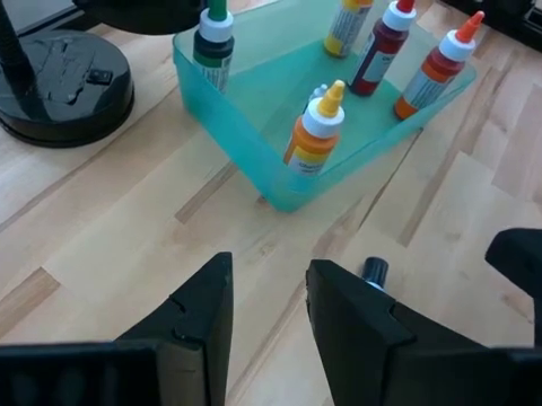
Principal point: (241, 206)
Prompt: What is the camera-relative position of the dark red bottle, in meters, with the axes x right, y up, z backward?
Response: (0.143, 0.167, -0.348)

